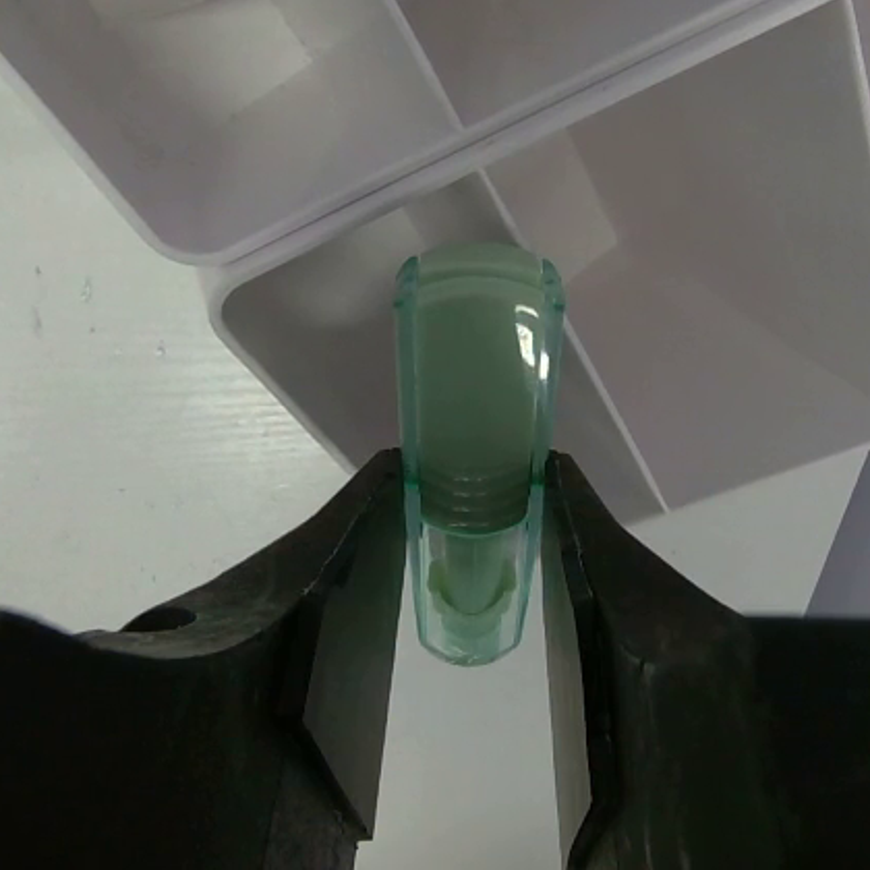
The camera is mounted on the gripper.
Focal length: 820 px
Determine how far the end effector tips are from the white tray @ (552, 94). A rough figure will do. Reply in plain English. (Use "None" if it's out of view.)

Distance is 7 cm.

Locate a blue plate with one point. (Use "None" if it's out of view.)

None

